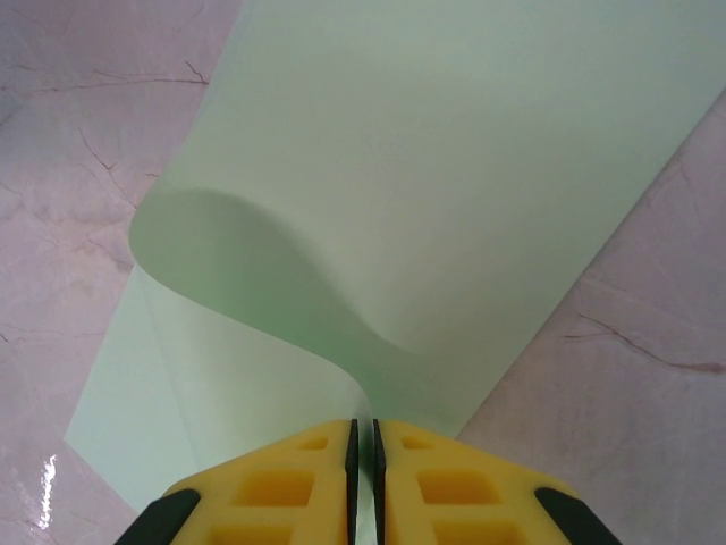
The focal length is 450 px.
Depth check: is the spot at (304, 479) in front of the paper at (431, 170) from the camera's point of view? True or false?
True.
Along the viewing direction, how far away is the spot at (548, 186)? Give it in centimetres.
Approximately 8.6 centimetres.
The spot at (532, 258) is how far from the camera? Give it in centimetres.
Approximately 8.9 centimetres.
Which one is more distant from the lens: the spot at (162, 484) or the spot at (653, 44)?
The spot at (162, 484).
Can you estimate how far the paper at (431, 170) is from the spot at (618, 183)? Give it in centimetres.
Approximately 3.5 centimetres.
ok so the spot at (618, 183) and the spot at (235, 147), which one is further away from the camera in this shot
The spot at (235, 147).
